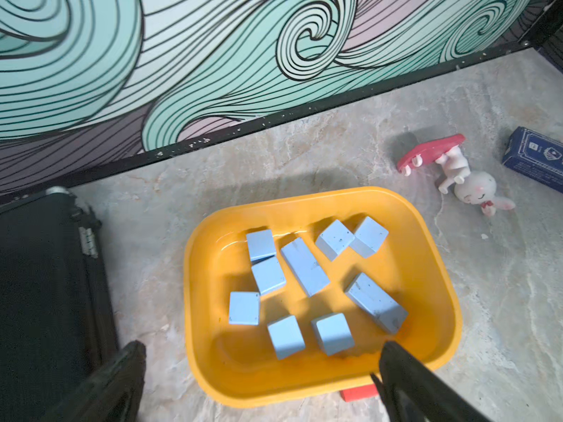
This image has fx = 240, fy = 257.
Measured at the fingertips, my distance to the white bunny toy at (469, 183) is 0.34 m.
